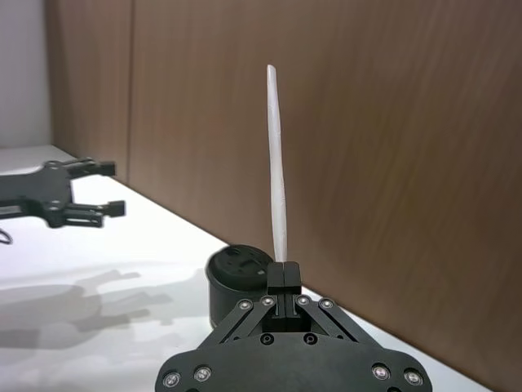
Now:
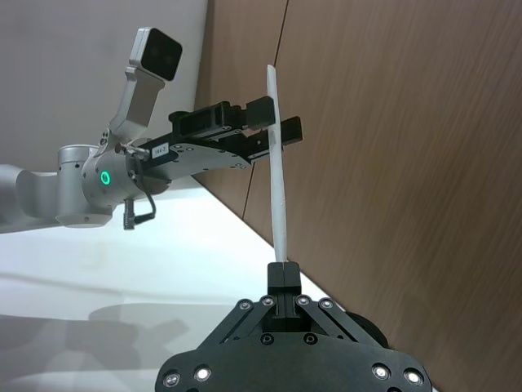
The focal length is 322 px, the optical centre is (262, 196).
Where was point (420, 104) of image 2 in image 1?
[279, 36]
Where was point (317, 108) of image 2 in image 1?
[185, 52]
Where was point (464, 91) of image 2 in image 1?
[314, 20]
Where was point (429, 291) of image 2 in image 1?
[310, 214]
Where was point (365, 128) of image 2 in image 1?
[234, 68]
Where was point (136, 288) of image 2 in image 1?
[0, 276]
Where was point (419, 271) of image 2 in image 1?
[300, 198]
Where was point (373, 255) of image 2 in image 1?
[259, 192]
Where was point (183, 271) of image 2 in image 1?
[62, 247]
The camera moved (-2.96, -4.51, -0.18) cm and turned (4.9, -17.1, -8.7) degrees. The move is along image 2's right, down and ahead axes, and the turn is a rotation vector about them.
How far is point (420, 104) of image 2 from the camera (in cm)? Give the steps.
Same point in image 1: (279, 36)
Lens distortion: small
Corrected for the turn = (279, 36) rotated by (-4.9, 17.1, 8.7) degrees = (401, 71)
Disparity in y = 71 − 104 = -33 px
Pixels from centre = 71 − 196 = -125 px
Depth = (focal length × move down − pixels from centre × move ahead) / disparity = (322 × (-4.51) − (-125) × (-0.18)) / (-33) = (-1452.22 − 22.5) / (-33) = -1474.72 / (-33) = 44.7 cm
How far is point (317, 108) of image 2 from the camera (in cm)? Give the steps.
Same point in image 1: (185, 52)
Lens distortion: small
Corrected for the turn = (185, 52) rotated by (-4.9, 17.1, 8.7) degrees = (303, 84)
Disparity in y = 84 − 108 = -24 px
Pixels from centre = 84 − 196 = -112 px
Depth = (focal length × move down − pixels from centre × move ahead) / disparity = (322 × (-4.51) − (-112) × (-0.18)) / (-24) = (-1452.22 − 20.16) / (-24) = -1472.38 / (-24) = 61.3 cm
